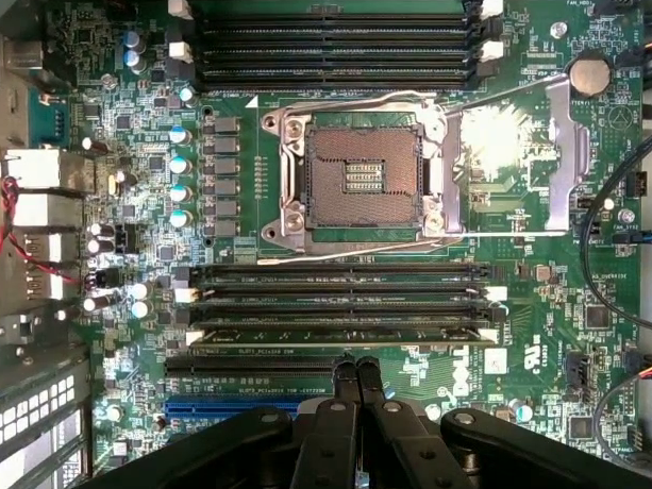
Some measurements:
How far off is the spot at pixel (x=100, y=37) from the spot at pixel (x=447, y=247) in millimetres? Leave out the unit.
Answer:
207
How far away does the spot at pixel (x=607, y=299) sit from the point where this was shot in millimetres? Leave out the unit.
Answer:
215
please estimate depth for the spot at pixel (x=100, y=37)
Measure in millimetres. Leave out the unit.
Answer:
214
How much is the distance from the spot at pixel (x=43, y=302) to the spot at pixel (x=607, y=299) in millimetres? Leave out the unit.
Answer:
287
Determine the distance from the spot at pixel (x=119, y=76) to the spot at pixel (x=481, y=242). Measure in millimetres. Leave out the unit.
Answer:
204
